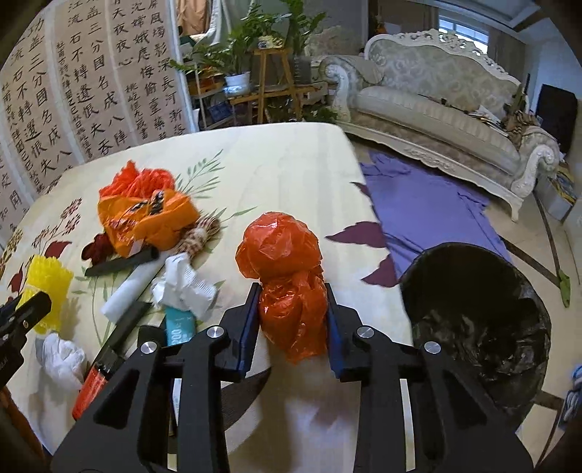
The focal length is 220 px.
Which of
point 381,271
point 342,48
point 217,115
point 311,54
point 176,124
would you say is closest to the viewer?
point 381,271

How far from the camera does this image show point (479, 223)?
1.001 m

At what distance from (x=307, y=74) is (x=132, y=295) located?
4.923ft

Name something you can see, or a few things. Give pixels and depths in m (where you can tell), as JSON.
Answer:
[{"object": "black bag", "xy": [483, 327]}, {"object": "purple cloth", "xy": [429, 207], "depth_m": 1.098}, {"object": "white tissue", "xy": [61, 353]}, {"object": "orange bag", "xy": [145, 215], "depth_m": 0.151}, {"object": "crumpled red plastic bag", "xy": [280, 247], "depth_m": 0.098}]

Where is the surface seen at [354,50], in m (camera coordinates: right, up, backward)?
(1.053, 3.117, -2.717)

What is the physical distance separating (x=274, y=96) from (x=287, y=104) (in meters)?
0.175

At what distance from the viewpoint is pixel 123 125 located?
0.735 metres

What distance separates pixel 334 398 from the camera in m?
0.096

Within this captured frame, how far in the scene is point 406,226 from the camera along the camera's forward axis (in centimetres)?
101.4

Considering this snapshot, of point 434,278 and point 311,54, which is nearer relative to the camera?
point 434,278

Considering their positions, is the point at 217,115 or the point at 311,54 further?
the point at 311,54

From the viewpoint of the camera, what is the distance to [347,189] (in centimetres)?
21.3

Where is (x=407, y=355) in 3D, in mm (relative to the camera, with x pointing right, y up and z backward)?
(42, -43, -64)

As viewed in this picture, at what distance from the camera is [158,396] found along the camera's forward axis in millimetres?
47

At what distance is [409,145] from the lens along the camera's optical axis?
1319 millimetres

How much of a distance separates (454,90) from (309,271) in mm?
2136

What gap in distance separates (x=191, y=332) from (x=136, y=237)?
0.265 feet

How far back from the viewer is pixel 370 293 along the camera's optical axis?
0.452 feet
